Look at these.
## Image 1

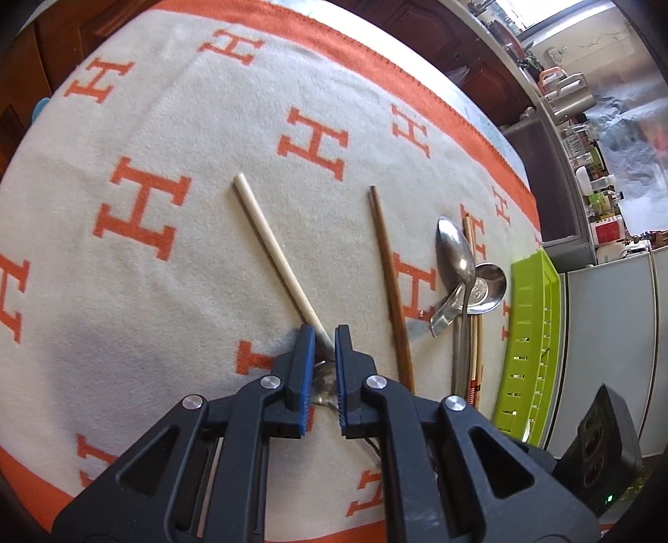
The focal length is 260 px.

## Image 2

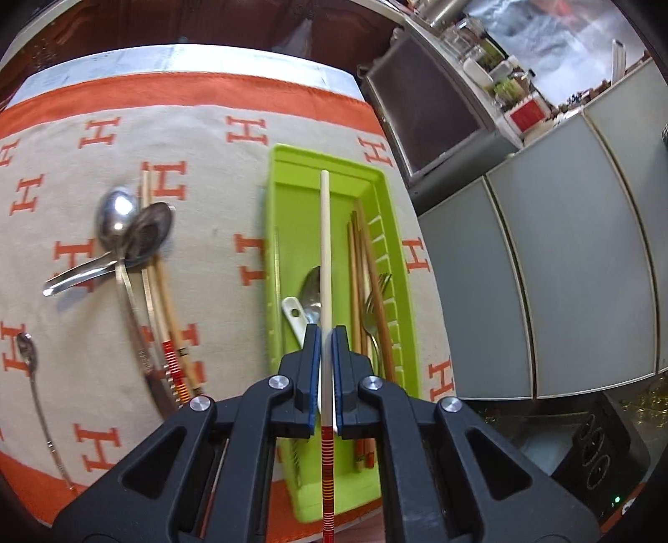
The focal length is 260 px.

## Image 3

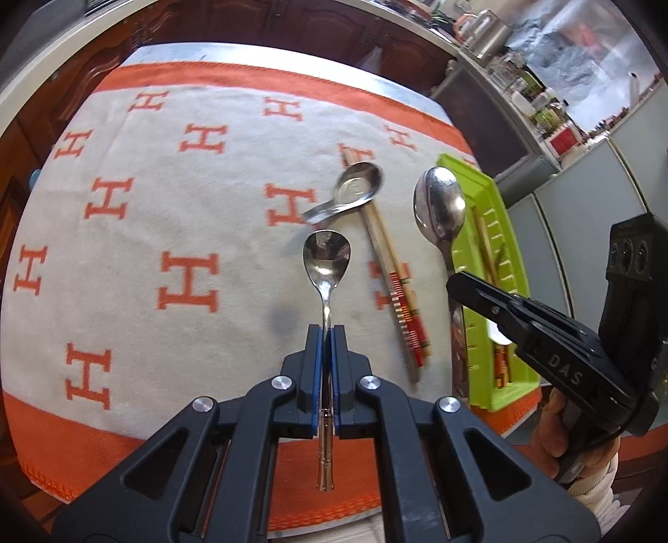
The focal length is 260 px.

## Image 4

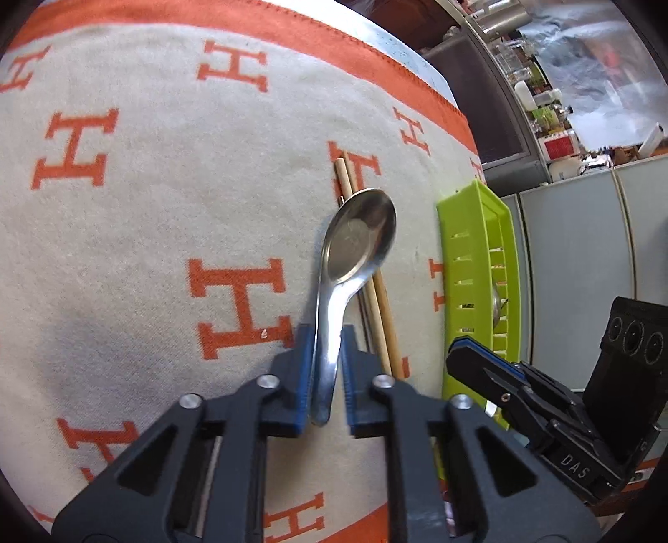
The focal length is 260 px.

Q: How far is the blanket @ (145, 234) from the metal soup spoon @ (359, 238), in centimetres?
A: 10.5 cm
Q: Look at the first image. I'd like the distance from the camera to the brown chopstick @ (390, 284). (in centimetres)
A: 15.8 cm
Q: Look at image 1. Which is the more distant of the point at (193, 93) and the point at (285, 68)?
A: The point at (285, 68)
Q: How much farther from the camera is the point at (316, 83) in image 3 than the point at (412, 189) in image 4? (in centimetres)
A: 12.7 cm
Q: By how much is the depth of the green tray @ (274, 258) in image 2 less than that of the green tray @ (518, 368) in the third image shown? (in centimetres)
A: 6.6 cm
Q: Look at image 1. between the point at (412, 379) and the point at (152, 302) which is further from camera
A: The point at (412, 379)
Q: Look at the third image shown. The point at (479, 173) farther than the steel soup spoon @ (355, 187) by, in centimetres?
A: 6.3 cm
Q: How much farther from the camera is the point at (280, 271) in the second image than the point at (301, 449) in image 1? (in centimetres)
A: 9.8 cm
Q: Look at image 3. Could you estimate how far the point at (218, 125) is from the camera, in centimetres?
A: 22.8 cm
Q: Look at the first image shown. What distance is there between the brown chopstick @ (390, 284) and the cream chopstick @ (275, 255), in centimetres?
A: 7.5 cm
